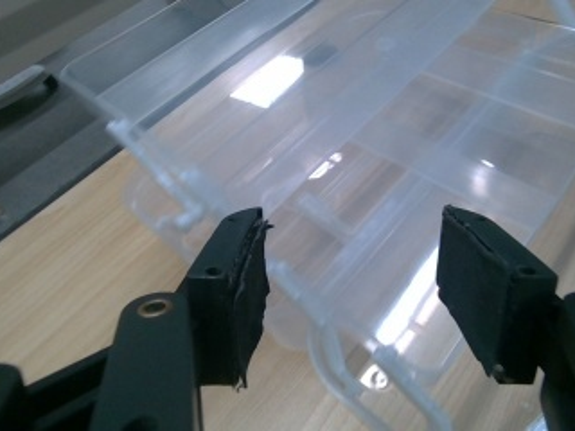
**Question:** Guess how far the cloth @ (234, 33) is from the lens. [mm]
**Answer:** Not in frame.

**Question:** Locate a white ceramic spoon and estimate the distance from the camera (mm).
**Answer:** No white ceramic spoon visible.

